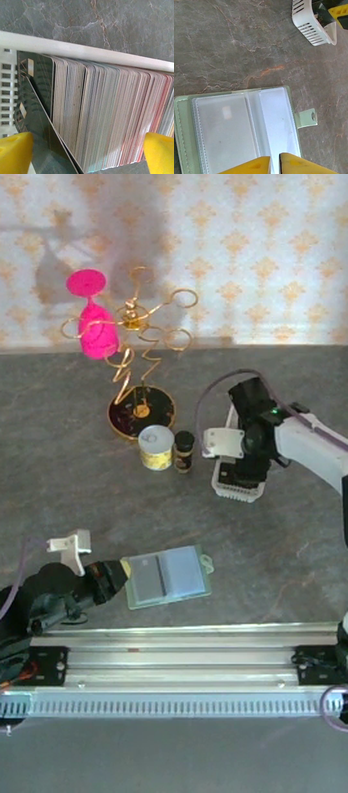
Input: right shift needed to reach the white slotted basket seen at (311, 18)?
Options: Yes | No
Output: Yes
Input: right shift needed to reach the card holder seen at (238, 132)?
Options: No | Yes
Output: No
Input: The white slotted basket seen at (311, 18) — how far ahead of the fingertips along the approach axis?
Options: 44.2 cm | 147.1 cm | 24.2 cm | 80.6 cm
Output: 24.2 cm
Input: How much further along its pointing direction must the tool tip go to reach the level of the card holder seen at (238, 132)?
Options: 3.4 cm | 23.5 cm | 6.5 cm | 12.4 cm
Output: 6.5 cm
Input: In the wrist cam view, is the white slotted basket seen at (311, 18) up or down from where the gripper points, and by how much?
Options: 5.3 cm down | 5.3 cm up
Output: 5.3 cm up
